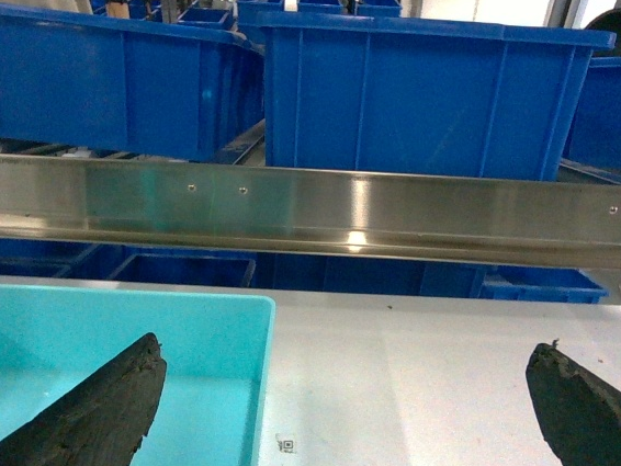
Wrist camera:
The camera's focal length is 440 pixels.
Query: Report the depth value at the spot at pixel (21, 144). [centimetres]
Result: Roughly 65.1 centimetres from the viewpoint.
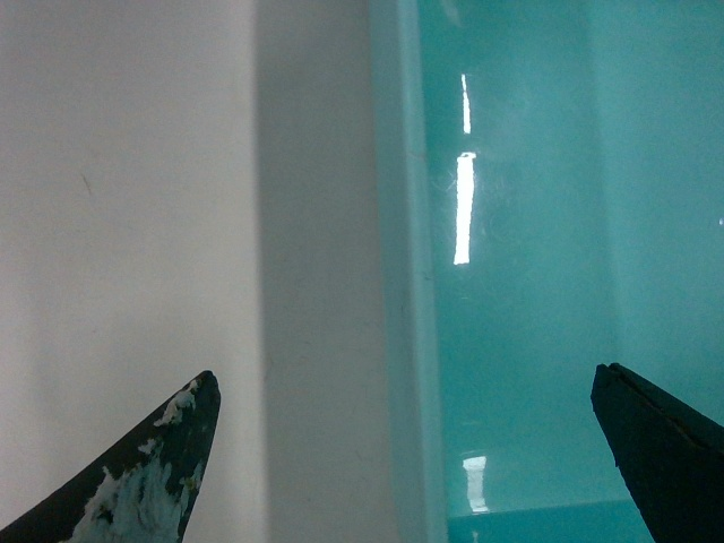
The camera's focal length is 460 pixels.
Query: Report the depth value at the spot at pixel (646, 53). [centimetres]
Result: Roughly 17.9 centimetres from the viewpoint.
